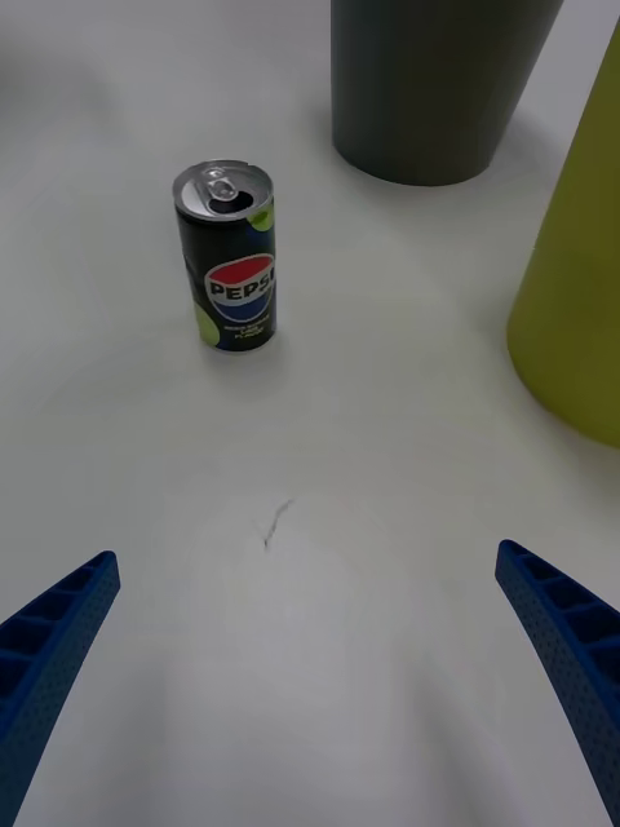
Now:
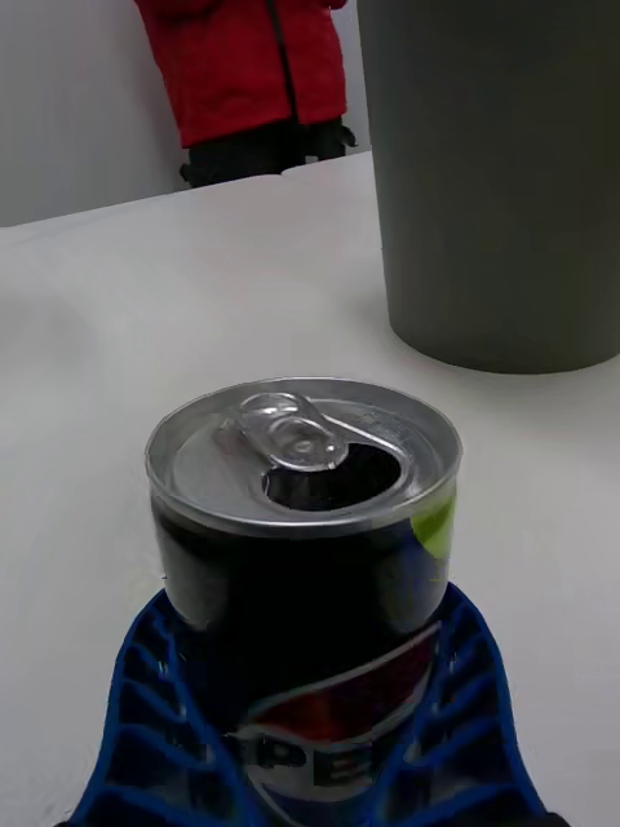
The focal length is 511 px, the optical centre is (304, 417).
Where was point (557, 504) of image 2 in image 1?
[377, 255]
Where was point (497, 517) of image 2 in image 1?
[344, 256]
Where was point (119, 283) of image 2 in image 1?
[134, 57]
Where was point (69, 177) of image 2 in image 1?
out of view
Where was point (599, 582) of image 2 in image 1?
[377, 289]
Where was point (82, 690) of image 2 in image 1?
[129, 293]
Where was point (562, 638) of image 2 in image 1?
[347, 305]
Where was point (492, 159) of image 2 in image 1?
[389, 30]
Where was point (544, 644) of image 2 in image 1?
[338, 306]
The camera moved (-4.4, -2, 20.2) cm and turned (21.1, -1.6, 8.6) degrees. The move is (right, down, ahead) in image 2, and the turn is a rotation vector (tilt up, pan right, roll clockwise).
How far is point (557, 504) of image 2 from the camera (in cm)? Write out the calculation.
Match in image 1: (377, 255)
Lens distortion: small
Without the rotation = (377, 255) rotated by (-21.1, 1.6, -8.6) degrees = (378, 438)
Disparity in x = 378 - 557 = -179 px
Pixels from centre = 378 - 304 = 74 px
Depth = (focal length * move right - pixels from centre * move ahead) / disparity = (511 * (-4.4) - 74 * 20.2) / (-179) = (-2248.4 - 1494.8) / (-179) = -3743.2 / (-179) = 20.9 cm
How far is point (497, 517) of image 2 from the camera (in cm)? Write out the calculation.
Match in image 1: (344, 256)
Lens distortion: small
Without the rotation = (344, 256) rotated by (-21.1, 1.6, -8.6) degrees = (347, 443)
Disparity in x = 347 - 497 = -150 px
Pixels from centre = 347 - 304 = 43 px
Depth = (focal length * move right - pixels from centre * move ahead) / disparity = (511 * (-4.4) - 43 * 20.2) / (-150) = (-2248.4 - 868.6) / (-150) = -3117 / (-150) = 20.8 cm
